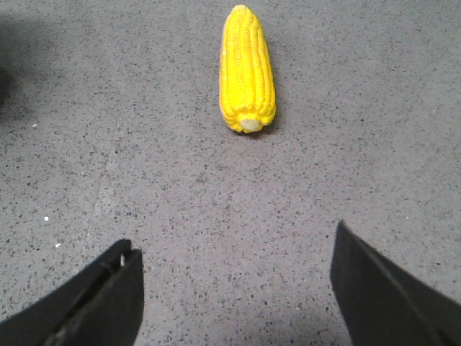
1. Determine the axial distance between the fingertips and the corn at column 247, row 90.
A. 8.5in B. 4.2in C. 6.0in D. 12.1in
A
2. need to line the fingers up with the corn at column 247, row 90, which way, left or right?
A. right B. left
A
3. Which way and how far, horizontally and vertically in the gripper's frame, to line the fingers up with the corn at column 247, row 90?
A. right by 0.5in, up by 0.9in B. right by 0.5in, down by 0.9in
A
